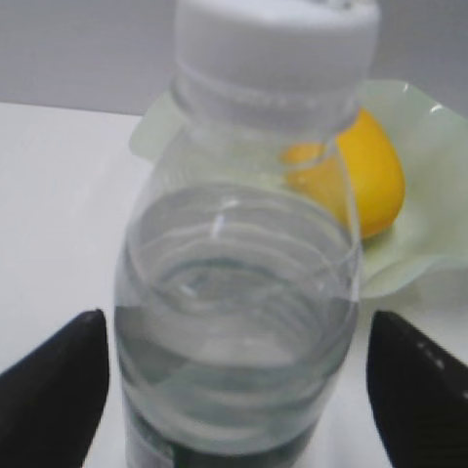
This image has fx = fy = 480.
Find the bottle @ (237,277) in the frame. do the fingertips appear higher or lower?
Lower.
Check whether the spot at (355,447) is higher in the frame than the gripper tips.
No.
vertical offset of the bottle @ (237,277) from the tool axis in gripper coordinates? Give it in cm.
5 cm down.
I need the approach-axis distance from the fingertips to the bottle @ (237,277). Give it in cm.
12 cm.
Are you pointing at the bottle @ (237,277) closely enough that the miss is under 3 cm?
No.
